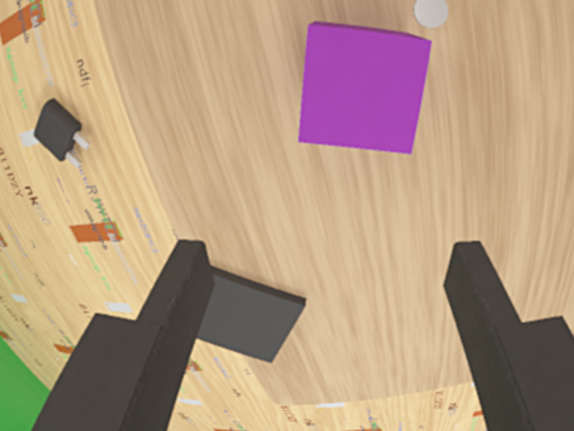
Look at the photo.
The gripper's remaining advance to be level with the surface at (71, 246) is 14 cm.
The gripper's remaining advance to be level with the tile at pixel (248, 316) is 13 cm.
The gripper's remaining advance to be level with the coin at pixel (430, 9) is 14 cm.
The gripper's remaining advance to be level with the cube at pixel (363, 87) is 8 cm.
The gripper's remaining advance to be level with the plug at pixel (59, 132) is 13 cm.
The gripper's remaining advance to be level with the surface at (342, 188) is 14 cm.
